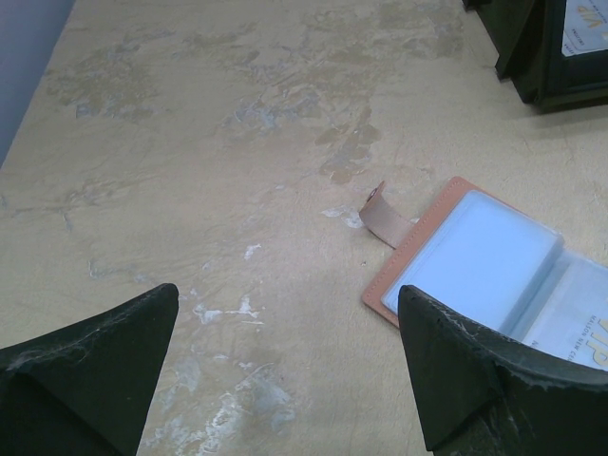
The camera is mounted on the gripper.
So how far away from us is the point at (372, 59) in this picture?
Estimated at 31.5 centimetres.
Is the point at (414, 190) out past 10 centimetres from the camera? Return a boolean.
True
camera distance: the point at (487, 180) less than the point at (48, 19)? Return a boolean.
True
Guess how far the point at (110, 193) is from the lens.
I'd say 27.9 centimetres.
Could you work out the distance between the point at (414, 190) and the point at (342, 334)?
roughly 10.9 centimetres
